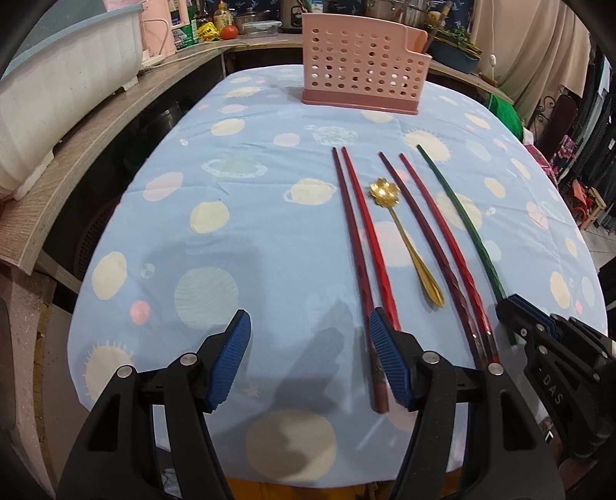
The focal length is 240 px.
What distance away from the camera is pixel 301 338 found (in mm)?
138

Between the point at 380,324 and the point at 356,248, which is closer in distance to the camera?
the point at 380,324

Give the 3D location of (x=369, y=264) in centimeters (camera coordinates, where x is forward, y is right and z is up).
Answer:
(16.7, 4.4, -1.0)

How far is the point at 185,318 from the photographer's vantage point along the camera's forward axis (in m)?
0.142

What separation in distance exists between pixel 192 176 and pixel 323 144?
14.6cm

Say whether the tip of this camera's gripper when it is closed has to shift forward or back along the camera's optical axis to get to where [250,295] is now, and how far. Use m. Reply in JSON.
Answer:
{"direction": "forward", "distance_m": 0.023}

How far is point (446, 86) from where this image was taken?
0.666 meters

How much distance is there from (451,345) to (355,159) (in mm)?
195

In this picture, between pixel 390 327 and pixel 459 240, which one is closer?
pixel 390 327

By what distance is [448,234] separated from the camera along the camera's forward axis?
0.179m

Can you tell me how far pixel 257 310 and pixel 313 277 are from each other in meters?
0.044

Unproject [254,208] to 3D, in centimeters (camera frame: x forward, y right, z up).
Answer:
(19.3, -4.6, 3.4)

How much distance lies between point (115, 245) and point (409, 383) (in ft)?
0.814

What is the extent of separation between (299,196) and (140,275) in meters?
0.152

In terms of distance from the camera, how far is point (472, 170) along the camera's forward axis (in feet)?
0.773

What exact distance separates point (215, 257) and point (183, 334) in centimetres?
6.2

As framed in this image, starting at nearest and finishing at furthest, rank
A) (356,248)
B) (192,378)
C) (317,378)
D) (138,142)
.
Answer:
(192,378)
(317,378)
(356,248)
(138,142)

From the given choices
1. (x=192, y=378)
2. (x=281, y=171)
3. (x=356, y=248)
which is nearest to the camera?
(x=192, y=378)

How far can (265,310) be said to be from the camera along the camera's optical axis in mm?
148

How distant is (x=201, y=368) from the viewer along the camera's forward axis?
7.0cm

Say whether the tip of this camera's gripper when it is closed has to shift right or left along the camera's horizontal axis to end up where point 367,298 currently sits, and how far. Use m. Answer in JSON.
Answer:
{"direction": "right", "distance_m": 0.039}

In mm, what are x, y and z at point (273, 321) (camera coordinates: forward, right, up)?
(144, -22, -45)

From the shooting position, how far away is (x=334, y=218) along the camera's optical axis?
0.616 feet

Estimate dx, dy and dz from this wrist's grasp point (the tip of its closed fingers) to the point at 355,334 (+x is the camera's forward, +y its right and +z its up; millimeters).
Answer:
(10, 30, -19)

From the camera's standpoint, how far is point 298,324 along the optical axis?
0.143 m

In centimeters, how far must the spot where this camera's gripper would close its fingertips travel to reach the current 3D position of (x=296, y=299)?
2.3

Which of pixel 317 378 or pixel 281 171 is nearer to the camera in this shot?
pixel 317 378
